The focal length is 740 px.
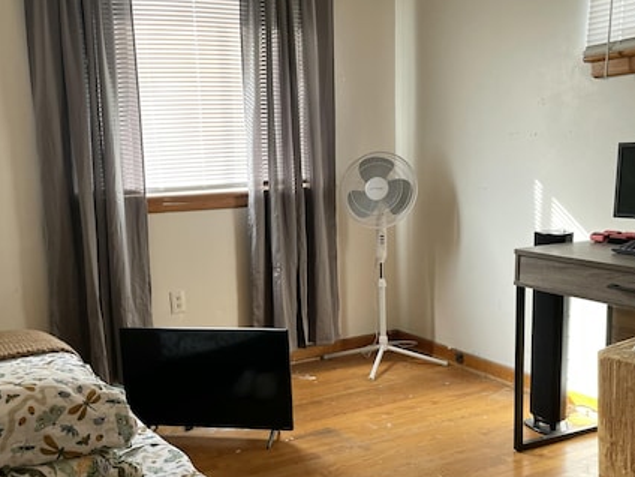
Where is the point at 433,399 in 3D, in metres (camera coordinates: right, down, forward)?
(0.54, 0.75, 3.46)

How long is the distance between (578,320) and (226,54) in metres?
2.10

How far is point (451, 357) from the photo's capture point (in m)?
4.05

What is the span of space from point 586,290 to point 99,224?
6.89 feet

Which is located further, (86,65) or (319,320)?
(319,320)

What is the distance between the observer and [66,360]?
2158mm

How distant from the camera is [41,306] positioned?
134 inches

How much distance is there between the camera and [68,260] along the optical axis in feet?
11.0

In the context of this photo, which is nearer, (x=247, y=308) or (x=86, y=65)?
(x=86, y=65)

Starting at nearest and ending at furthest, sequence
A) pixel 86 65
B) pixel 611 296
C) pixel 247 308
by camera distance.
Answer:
pixel 611 296 < pixel 86 65 < pixel 247 308

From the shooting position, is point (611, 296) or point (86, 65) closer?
point (611, 296)

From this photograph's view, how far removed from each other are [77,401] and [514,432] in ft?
6.52

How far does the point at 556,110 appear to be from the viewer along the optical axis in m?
3.33

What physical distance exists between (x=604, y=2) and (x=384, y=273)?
6.19 feet

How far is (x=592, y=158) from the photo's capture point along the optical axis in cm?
319

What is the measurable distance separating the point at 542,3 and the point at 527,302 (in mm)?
1328

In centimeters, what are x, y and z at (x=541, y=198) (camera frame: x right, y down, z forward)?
(102, -18, 344)

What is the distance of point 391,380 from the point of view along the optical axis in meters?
3.76

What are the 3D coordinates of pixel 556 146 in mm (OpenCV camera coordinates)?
(1055, -405, 3344)

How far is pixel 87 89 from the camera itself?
331 cm

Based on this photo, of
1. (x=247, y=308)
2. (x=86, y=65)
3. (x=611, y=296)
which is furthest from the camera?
(x=247, y=308)

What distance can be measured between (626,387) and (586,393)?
0.82m

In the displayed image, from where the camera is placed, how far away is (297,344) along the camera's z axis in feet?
13.2
